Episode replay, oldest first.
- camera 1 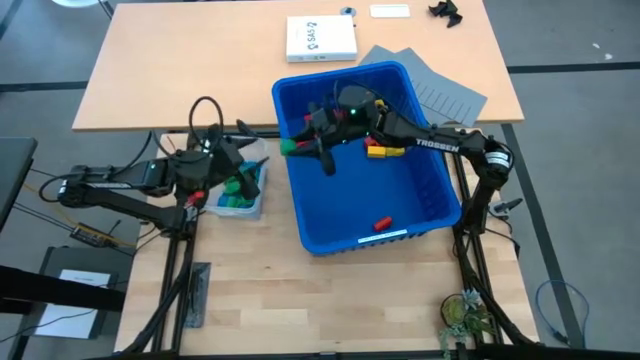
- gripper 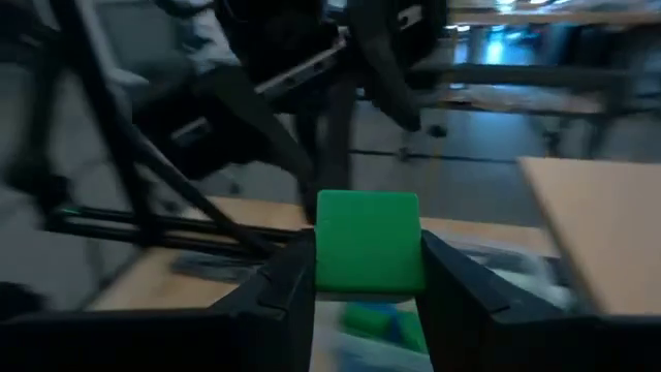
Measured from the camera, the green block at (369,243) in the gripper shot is 87 mm away.
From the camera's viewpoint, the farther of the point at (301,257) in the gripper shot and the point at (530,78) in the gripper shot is the point at (530,78) in the gripper shot.
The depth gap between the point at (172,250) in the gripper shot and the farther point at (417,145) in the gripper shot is 2218 mm.
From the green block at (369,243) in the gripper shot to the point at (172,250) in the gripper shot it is 647 mm.
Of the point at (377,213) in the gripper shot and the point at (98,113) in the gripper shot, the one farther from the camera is the point at (98,113) in the gripper shot.
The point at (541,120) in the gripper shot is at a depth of 3137 mm.
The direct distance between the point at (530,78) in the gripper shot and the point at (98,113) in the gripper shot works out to 2334 mm.
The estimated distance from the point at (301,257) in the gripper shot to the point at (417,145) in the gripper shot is 2893 mm.
